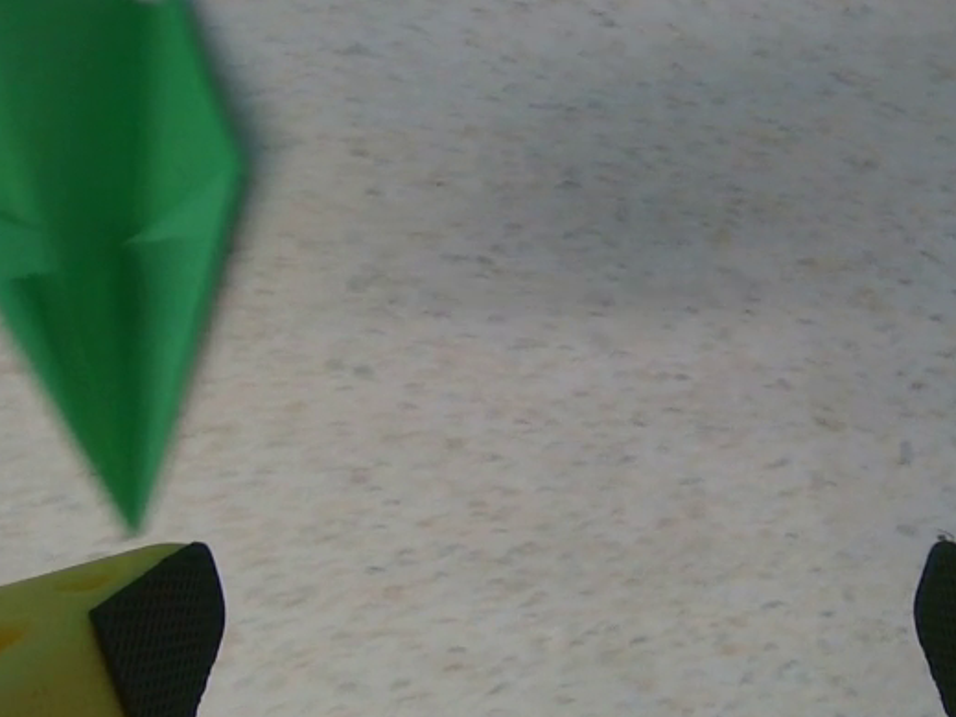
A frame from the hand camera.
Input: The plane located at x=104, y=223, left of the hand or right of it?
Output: It's left for the plane located at x=104, y=223.
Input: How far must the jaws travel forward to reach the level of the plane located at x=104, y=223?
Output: Still 0.173 metres.
